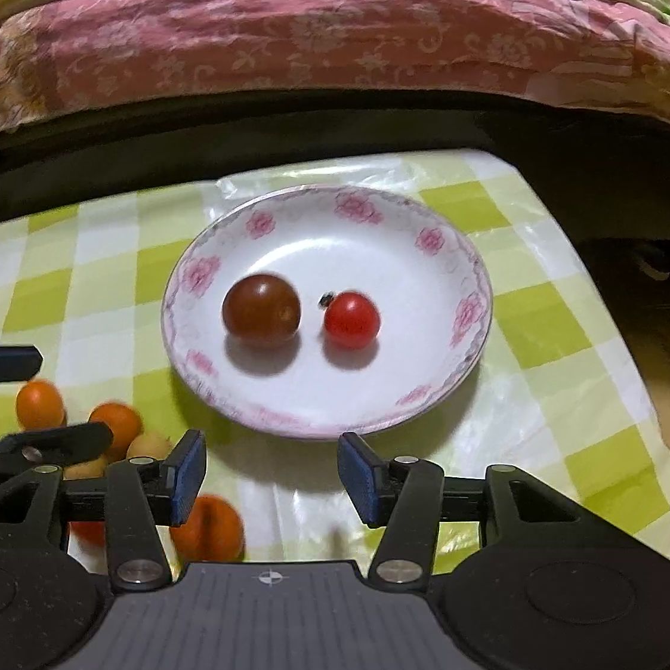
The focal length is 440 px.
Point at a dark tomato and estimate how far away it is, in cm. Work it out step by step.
Pixel: (262, 305)
Endpoints: (222, 310), (300, 310)
Size in the image = 300 − 222 = 78 px
True size ≈ 4.0 cm
Depth = focal length × true size / size in the image = 440 × 4.0 / 78 = 22.6 cm
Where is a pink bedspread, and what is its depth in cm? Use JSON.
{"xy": [305, 25], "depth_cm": 27.7}
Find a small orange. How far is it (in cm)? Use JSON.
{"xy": [39, 407], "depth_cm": 22.0}
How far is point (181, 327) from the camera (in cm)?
23.7
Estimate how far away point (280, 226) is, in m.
0.291
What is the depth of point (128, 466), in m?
0.094
